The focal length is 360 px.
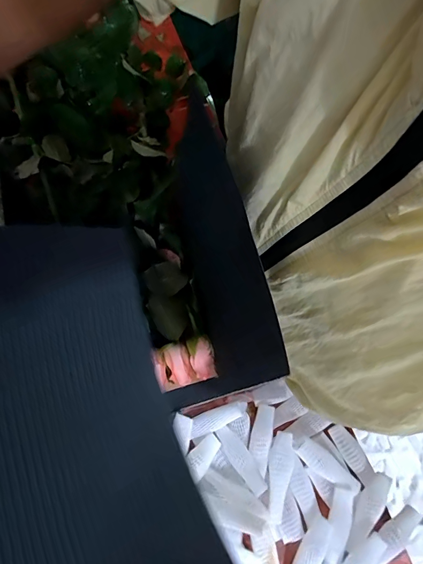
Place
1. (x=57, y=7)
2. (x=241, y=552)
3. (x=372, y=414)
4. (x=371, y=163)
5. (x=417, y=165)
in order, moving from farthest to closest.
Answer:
(x=241, y=552) > (x=372, y=414) > (x=57, y=7) > (x=371, y=163) > (x=417, y=165)

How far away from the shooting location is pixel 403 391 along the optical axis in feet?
0.70

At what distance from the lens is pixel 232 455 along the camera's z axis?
41.0 cm

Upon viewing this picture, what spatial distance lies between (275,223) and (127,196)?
24.4cm

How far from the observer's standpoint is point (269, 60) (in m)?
0.22

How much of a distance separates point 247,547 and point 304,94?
41.7 cm

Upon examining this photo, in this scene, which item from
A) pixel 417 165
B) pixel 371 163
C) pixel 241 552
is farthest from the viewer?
pixel 241 552

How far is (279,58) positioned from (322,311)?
169 millimetres

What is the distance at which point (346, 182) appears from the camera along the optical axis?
20.8cm

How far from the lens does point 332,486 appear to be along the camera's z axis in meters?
0.40

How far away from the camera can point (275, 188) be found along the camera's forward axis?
0.858 feet

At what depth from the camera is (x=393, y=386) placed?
0.729ft

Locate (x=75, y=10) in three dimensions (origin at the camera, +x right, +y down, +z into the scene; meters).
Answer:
(-0.086, -0.171, 0.227)

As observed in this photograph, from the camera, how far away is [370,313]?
22.0 cm

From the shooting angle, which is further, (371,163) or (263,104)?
(263,104)

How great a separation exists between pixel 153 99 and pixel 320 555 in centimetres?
60.2

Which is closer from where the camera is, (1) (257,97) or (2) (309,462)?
(1) (257,97)

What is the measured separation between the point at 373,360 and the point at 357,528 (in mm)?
274

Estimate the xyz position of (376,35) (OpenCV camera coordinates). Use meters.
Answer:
(0.073, -0.110, 0.160)

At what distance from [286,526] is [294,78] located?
1.410 ft

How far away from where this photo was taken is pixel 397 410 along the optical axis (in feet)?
0.74

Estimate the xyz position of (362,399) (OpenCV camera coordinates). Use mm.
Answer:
(109, 85, 259)

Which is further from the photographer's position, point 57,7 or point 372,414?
point 372,414
